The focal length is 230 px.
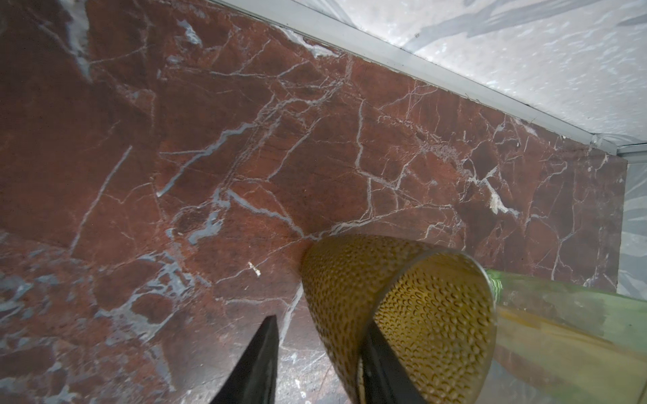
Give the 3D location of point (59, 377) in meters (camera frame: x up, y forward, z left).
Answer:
(-0.086, 0.118, 0.137)

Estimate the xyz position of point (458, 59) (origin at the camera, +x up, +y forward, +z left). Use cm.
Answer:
(13.9, 23.8, -14.2)

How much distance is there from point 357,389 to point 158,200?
0.135 meters

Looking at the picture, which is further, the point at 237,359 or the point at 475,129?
the point at 475,129

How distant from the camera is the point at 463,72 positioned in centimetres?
25.8

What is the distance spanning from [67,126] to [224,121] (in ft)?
0.246

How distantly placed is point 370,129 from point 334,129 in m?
0.034

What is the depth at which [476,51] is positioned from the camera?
227 mm

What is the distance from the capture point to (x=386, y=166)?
201mm

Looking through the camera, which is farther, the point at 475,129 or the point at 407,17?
the point at 475,129

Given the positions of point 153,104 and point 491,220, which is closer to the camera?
point 153,104

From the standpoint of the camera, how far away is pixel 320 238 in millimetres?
177

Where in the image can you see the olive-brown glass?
(385, 297)

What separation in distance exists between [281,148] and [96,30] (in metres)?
0.110

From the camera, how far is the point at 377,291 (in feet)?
0.286

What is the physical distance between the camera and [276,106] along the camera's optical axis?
0.159m

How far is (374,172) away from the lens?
0.195 meters

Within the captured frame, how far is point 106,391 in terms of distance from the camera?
0.126 meters
